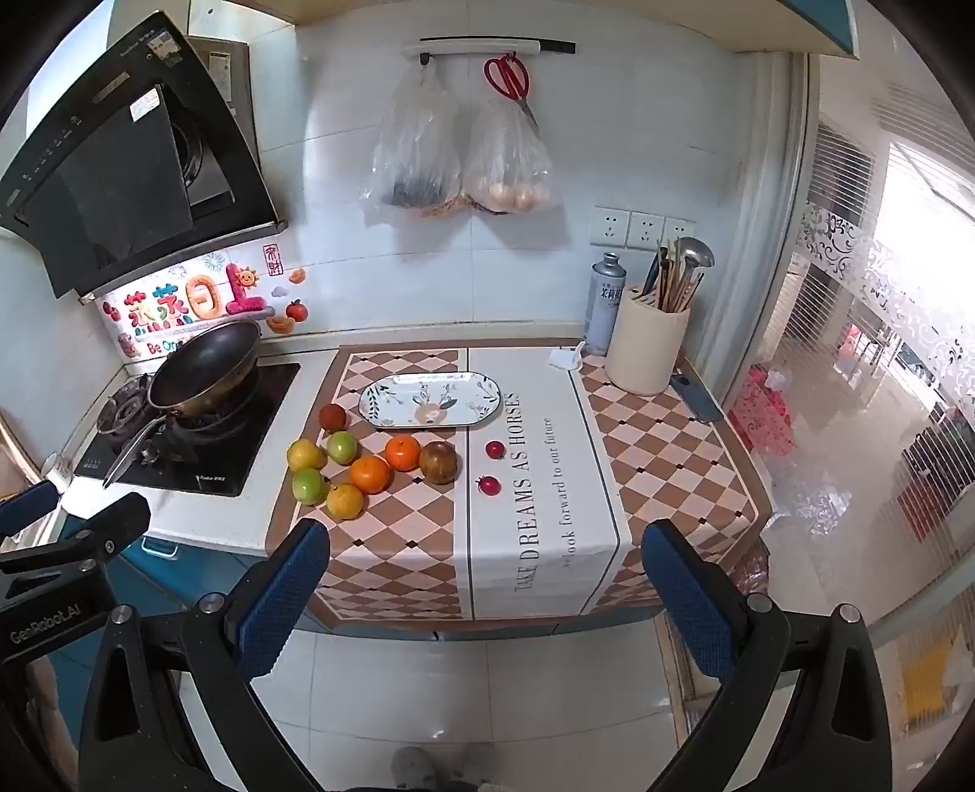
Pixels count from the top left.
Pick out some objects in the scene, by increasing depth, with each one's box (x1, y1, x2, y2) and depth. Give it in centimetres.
1. yellow fruit: [325, 483, 364, 520]; 53.5 cm
2. clear plastic bag: [360, 59, 463, 216]; 55.5 cm
3. green fruit: [292, 468, 328, 506]; 55.9 cm
4. clear plastic bag: [463, 97, 559, 214]; 57.6 cm
5. orange fruit: [350, 455, 391, 494]; 58.1 cm
6. brown round fruit: [419, 441, 458, 484]; 59.0 cm
7. small red fruit: [478, 476, 502, 496]; 59.7 cm
8. yellow fruit: [286, 438, 326, 472]; 59.9 cm
9. orange fruit: [384, 434, 421, 472]; 61.7 cm
10. green fruit: [327, 431, 358, 465]; 62.9 cm
11. black gas stove: [75, 363, 300, 497]; 64.8 cm
12. brown round fruit: [318, 403, 347, 434]; 67.3 cm
13. beige utensil holder: [605, 289, 690, 395]; 70.4 cm
14. black frying pan: [102, 321, 260, 488]; 73.1 cm
15. white patterned tray: [359, 372, 502, 428]; 76.2 cm
16. small red fruit: [285, 300, 309, 322]; 85.4 cm

